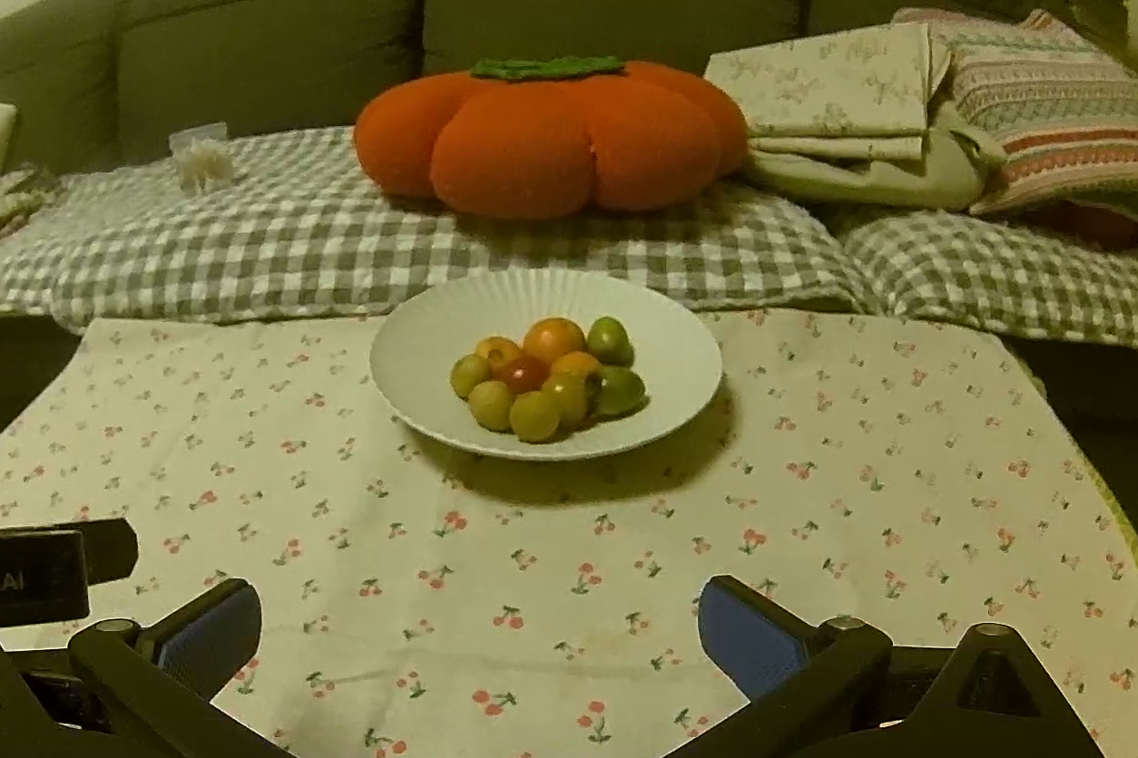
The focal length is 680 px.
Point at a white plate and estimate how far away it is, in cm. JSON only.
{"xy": [442, 324], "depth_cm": 45.0}
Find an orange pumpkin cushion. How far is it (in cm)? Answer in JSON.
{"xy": [507, 140], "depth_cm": 47.6}
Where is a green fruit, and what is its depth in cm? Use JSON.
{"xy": [467, 373], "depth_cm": 38.9}
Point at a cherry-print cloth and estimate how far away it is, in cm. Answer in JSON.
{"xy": [457, 607], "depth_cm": 29.8}
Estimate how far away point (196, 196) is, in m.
0.694
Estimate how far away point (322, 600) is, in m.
0.302
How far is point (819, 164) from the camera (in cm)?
58.5
